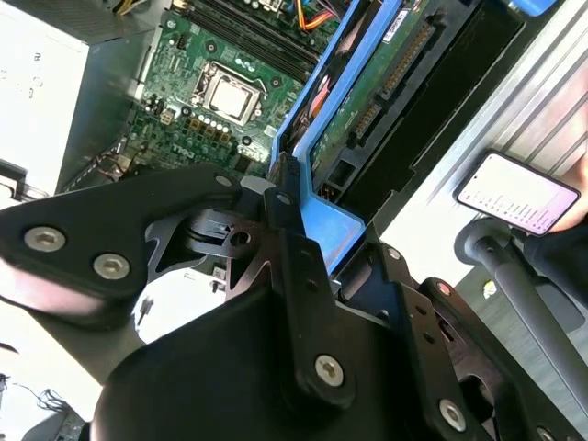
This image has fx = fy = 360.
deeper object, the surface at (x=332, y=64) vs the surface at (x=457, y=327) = The surface at (x=332, y=64)
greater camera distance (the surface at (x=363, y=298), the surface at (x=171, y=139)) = The surface at (x=171, y=139)
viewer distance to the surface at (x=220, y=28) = 14.2 in
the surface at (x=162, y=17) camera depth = 14.3 in
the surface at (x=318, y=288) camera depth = 3.2 in
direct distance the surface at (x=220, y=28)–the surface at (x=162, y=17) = 2.4 in
